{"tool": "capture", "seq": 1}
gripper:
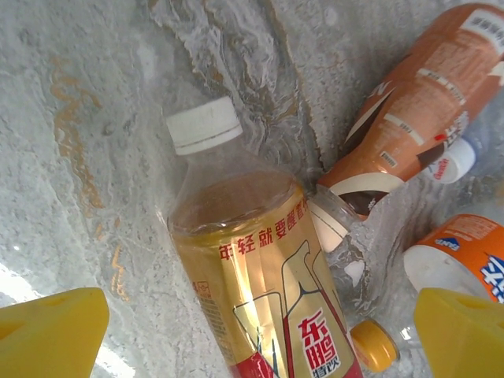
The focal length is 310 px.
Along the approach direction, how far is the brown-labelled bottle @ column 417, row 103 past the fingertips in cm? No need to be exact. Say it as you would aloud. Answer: ten centimetres
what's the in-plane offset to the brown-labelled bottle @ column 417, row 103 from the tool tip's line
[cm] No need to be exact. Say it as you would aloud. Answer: right eight centimetres and up four centimetres
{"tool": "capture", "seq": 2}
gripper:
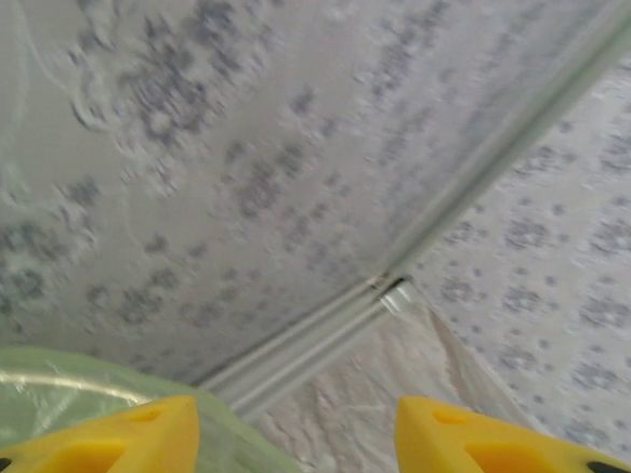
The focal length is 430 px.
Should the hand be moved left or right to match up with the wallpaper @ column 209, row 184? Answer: left
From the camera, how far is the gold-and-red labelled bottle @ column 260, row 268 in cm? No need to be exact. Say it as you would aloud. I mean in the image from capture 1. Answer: twelve centimetres
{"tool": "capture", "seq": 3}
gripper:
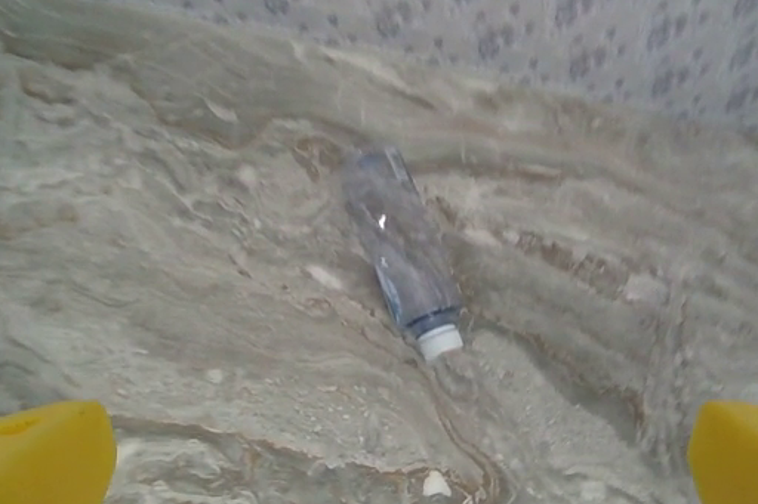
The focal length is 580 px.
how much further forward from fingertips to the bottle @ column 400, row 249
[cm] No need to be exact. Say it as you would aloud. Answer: thirty-five centimetres
